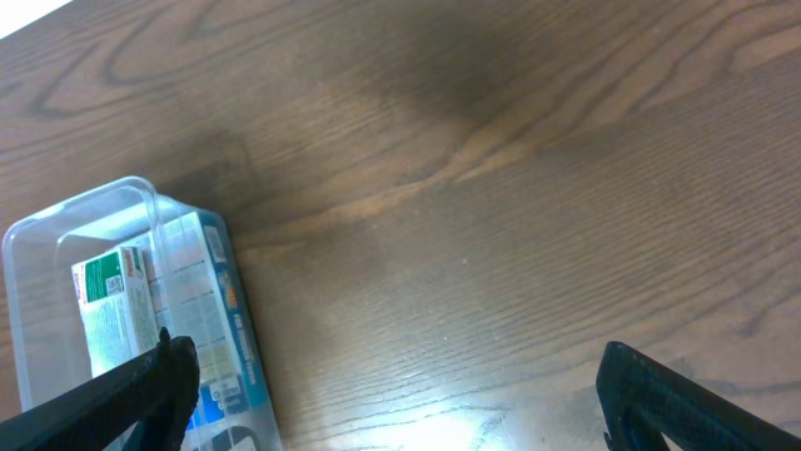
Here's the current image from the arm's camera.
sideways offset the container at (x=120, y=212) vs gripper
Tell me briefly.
8.5 in left.
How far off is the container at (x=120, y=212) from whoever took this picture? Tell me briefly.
12.3 in, roughly.
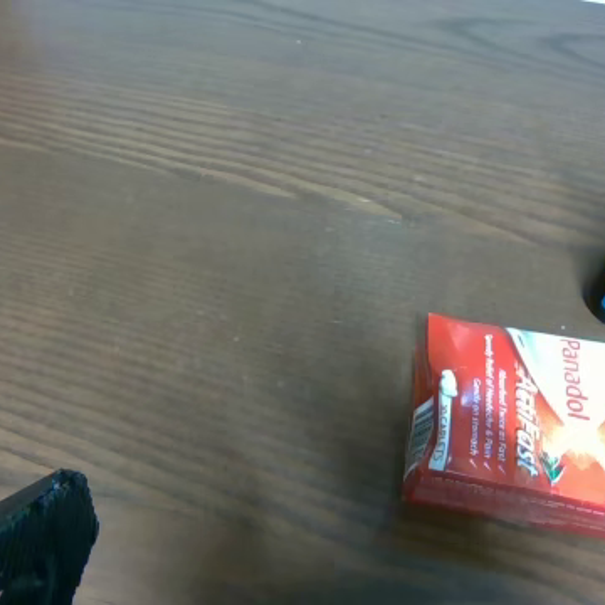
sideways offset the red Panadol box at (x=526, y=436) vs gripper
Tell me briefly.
2.7 in right.
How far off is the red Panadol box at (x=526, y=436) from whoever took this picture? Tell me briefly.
7.6 in, roughly.
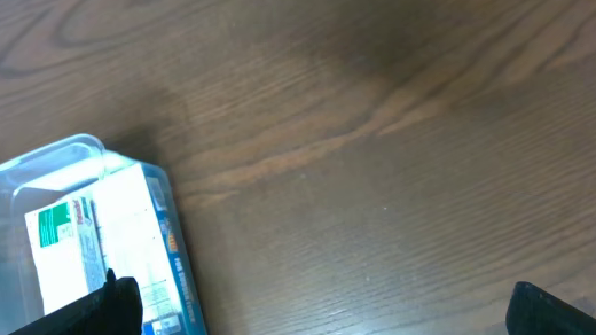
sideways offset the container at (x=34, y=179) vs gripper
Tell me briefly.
9.9 in left.
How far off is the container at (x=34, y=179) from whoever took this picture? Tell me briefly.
12.6 in, roughly.
